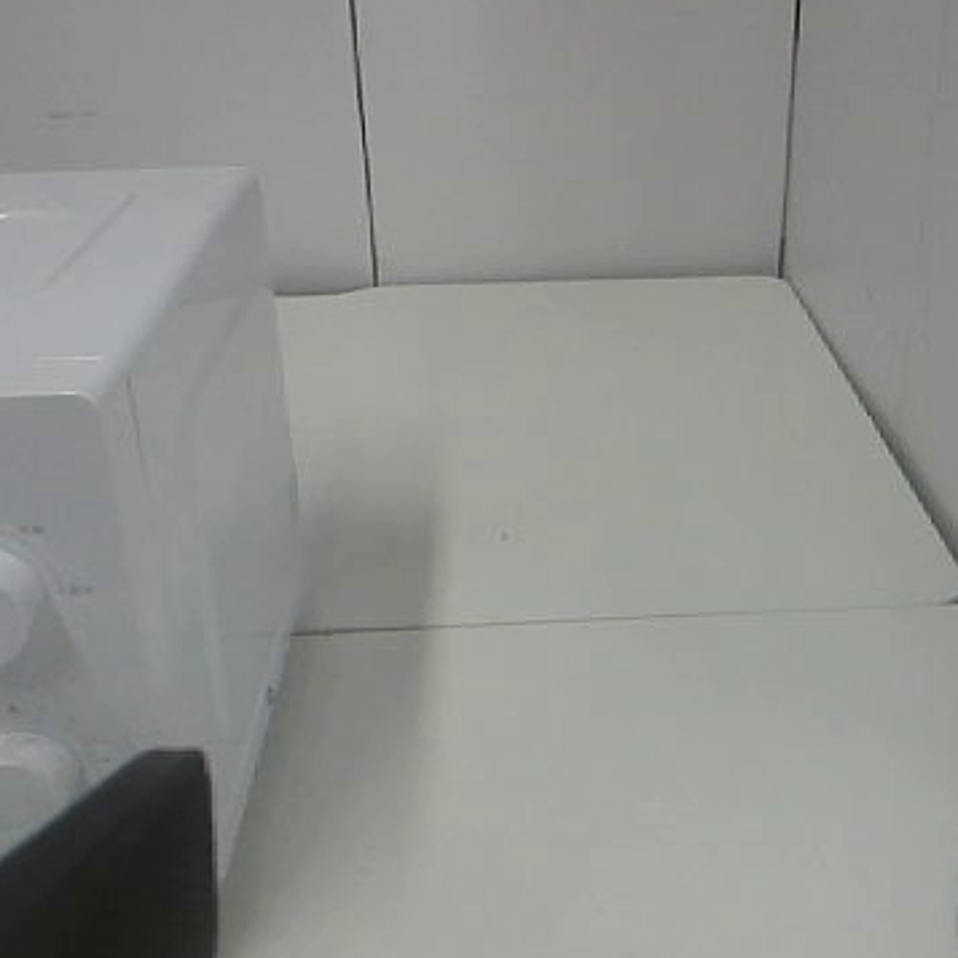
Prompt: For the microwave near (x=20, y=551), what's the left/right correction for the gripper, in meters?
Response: Best guess: 0.176 meters to the left.

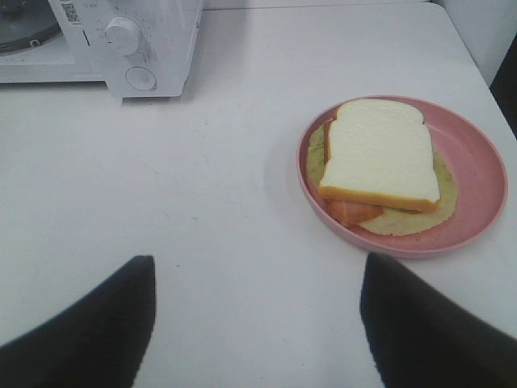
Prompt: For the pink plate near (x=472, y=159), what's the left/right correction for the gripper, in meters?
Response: Best guess: 0.238 meters to the right.

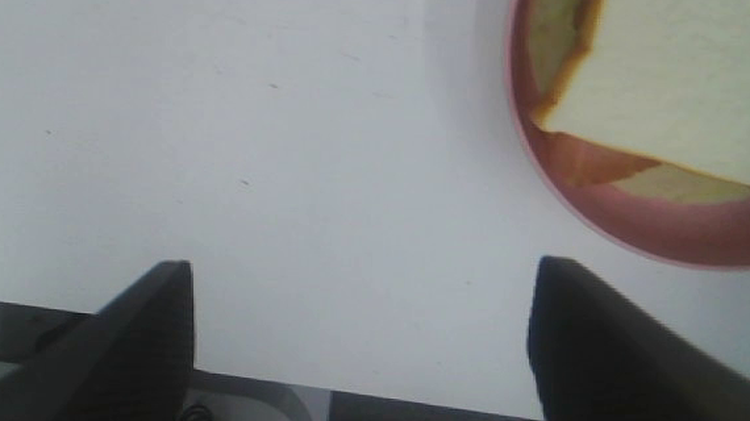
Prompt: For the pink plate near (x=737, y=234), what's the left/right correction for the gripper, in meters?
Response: Best guess: 0.183 meters to the right.

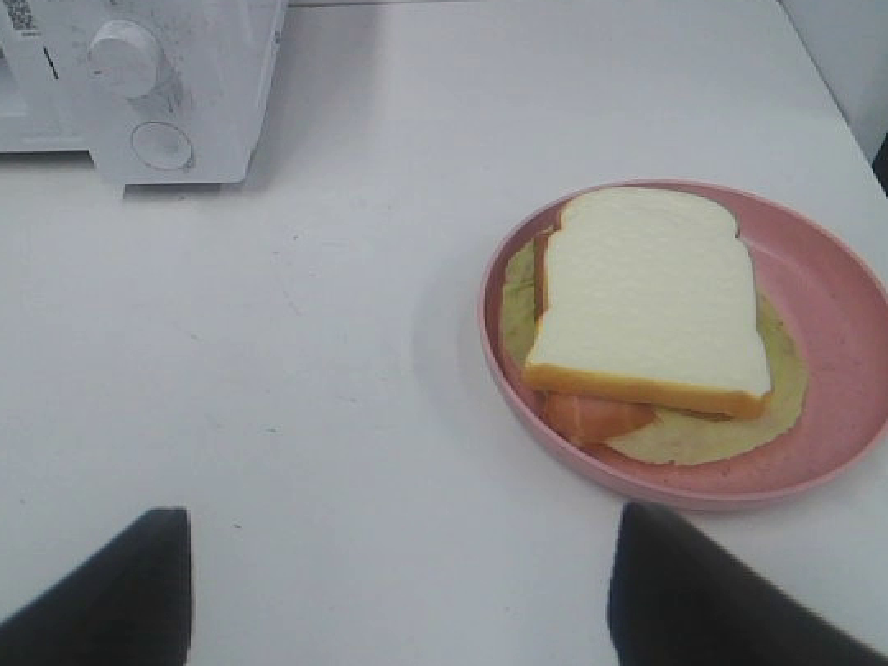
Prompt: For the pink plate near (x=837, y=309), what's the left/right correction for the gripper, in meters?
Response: Best guess: 0.238 meters to the right.

